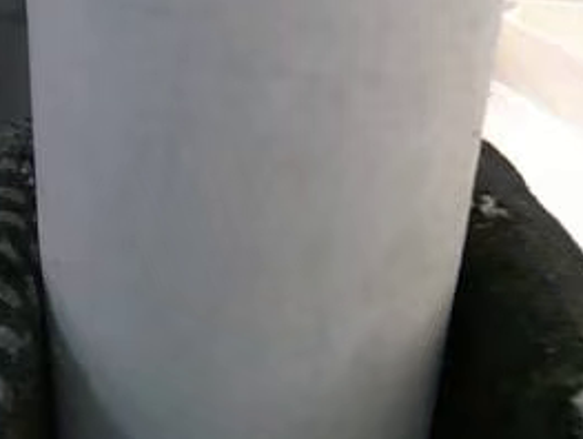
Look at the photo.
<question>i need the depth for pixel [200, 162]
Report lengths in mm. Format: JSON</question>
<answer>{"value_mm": 56}</answer>
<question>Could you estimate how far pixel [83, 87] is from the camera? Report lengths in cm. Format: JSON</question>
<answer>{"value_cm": 5.6}</answer>
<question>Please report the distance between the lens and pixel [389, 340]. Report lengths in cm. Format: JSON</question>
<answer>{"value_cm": 6.7}</answer>
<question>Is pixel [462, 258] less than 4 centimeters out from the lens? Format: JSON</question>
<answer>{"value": false}</answer>
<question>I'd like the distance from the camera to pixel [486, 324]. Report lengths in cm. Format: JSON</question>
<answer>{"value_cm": 7.0}</answer>
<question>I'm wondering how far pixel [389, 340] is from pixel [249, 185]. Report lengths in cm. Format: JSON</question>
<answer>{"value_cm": 1.7}</answer>
